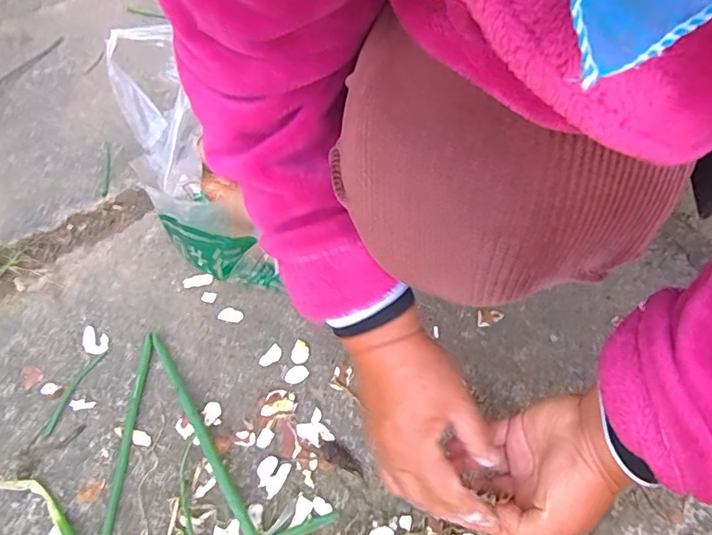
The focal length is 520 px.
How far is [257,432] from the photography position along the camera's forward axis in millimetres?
501

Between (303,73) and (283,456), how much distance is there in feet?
1.16

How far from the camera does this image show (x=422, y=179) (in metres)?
0.20

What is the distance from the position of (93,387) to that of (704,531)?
1.912ft

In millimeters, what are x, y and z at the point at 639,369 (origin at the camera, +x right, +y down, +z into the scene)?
(158, 57, 287)

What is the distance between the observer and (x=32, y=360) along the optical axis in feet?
1.83

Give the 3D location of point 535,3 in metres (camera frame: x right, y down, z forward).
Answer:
(0.039, -0.057, 0.112)

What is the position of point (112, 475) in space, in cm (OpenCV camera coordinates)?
(-22.9, 19.6, 48.7)

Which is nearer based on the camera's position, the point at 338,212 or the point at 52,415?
the point at 338,212

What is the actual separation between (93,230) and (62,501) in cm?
31.0

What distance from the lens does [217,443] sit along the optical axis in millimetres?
497

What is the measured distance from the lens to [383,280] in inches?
13.40

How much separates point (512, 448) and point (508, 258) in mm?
243

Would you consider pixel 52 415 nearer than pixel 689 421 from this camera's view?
No

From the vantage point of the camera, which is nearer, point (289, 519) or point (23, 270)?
point (289, 519)

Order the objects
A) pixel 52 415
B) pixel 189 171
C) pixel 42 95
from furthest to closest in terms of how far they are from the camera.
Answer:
pixel 42 95, pixel 189 171, pixel 52 415

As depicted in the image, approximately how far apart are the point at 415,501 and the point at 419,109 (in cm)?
27.4

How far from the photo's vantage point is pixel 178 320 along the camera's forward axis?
0.57m

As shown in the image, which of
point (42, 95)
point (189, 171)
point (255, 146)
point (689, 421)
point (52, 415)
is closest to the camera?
point (689, 421)

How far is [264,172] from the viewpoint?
0.31 m

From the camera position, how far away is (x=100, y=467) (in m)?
0.49

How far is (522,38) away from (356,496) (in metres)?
0.44

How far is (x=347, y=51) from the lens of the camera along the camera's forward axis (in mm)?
275
